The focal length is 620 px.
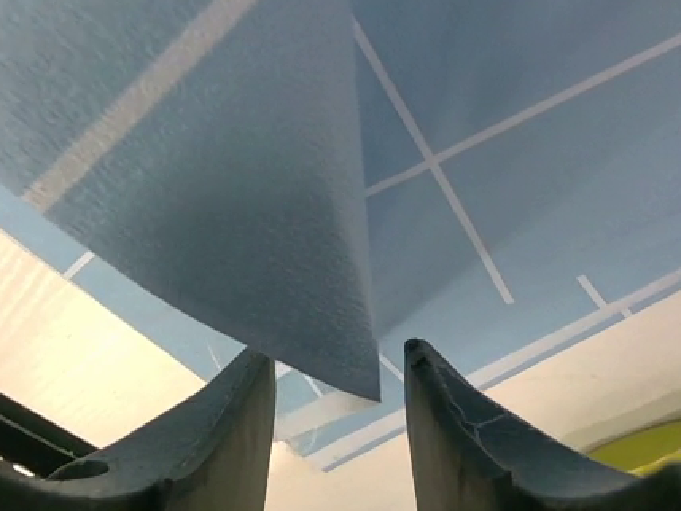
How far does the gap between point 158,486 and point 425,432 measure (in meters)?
0.059

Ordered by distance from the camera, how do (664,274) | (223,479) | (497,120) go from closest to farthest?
(223,479) < (497,120) < (664,274)

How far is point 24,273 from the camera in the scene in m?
0.243

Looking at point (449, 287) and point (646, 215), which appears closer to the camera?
point (646, 215)

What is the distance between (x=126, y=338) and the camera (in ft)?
0.848

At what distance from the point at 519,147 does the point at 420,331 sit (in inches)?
3.24

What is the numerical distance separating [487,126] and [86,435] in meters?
0.238

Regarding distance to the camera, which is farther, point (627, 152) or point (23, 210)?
point (23, 210)

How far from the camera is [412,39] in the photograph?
0.178 m

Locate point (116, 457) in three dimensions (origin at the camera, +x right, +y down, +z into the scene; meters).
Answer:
(-0.029, 0.026, 0.079)

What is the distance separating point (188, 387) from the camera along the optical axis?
0.273 meters

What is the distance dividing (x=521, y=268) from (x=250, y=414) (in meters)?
0.139

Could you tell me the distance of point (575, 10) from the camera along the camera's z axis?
0.169m

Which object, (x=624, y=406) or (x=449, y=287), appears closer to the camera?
(x=449, y=287)

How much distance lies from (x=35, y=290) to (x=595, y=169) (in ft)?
0.698

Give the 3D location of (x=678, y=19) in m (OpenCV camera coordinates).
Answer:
(0.091, -0.064, 0.168)

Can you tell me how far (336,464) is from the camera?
293mm

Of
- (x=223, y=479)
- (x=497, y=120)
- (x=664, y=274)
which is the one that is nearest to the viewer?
(x=223, y=479)

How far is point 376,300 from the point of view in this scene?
233mm

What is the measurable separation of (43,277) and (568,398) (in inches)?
8.56

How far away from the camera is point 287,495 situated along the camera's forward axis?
1.028ft

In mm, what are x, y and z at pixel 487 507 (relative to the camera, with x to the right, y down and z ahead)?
(15, 26, 63)

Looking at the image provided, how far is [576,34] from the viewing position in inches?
6.79
